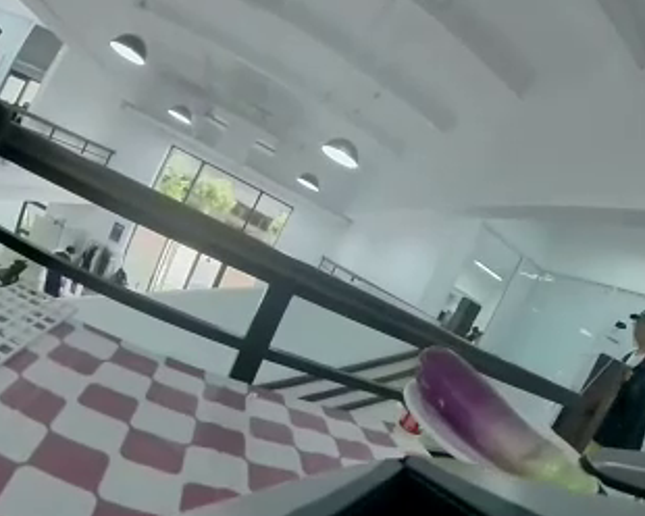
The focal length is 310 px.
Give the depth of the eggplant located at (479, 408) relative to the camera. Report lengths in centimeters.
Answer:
18.7 centimeters, roughly.
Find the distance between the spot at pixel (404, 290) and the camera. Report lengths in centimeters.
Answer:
Maybe 402.7 centimeters.
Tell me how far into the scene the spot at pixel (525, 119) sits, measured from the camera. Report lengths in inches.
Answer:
Looks like 114.6 inches.
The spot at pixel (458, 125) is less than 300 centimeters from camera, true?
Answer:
No
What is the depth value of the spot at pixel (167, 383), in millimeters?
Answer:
That's 547 millimeters.
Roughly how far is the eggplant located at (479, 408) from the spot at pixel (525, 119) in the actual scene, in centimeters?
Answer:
Just about 378.7 centimeters.
